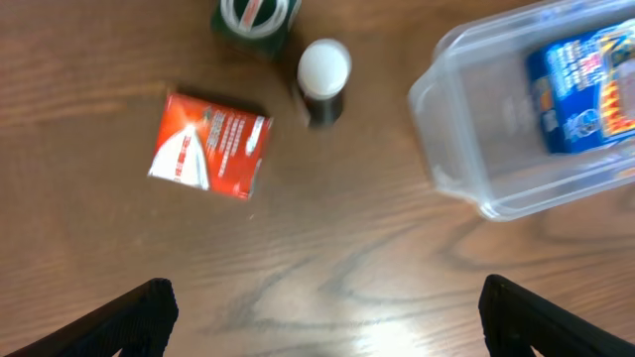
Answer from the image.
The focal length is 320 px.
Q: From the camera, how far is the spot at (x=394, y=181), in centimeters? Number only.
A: 30.6
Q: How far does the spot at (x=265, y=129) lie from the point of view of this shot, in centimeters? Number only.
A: 26.6
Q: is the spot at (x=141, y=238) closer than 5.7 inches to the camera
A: nope
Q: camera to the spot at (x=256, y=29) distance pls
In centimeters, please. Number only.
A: 27.1
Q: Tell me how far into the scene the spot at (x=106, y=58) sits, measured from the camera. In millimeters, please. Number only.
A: 288
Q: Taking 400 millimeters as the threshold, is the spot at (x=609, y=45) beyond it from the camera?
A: nope
